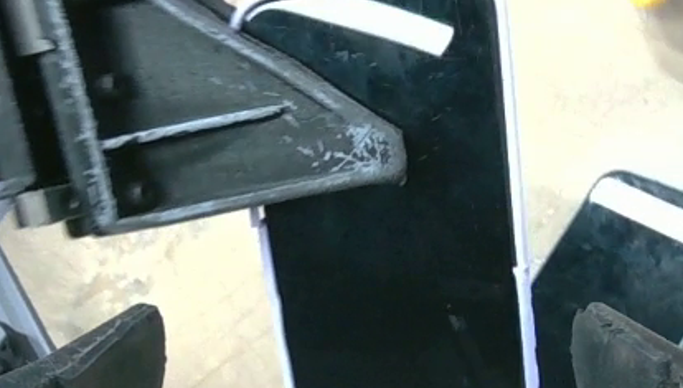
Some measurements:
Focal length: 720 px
The surface at (621, 32) has a depth from the camera of 36.4cm.
The Euclidean distance from the surface at (301, 218) to the surface at (621, 32) measures 24.0cm.
The distance from the camera to the surface at (334, 316) comes out to 20.6cm.
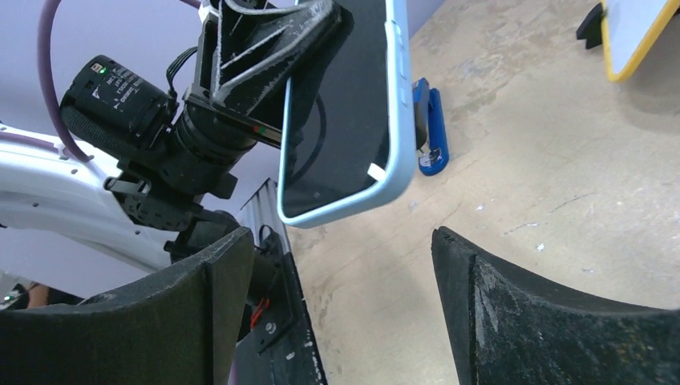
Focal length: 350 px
The surface at (394, 322) has a depth from the camera of 32.4cm.
The Euclidean distance from the surface at (373, 349) to the surface at (179, 160) measures 23.7cm.
The distance from the camera to the surface at (373, 349) comes out to 32.4cm.
